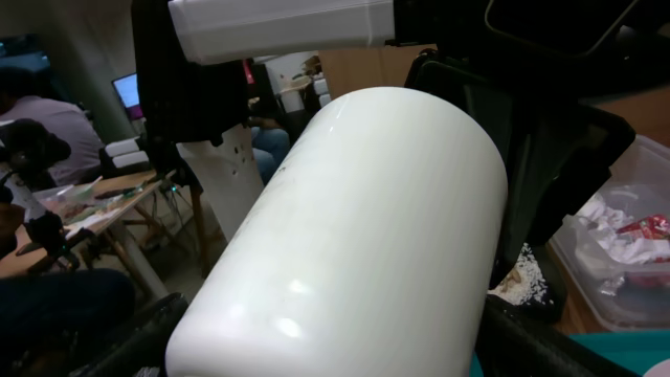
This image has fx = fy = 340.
* **estimated depth of point (411, 207):** 0.08m
* **depth to point (60, 109):** 2.82m
* **point (133, 344) distance from viewpoint:** 0.07m
* **point (406, 107) depth from viewpoint:** 0.09m
* **line length point (406, 107) to point (133, 344):** 0.08m
